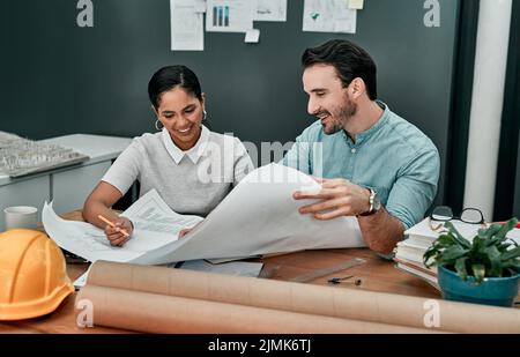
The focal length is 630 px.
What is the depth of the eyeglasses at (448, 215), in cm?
131.6
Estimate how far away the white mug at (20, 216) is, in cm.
146.1
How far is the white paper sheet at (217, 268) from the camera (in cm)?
131.9
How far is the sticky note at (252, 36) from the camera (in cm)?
281.1
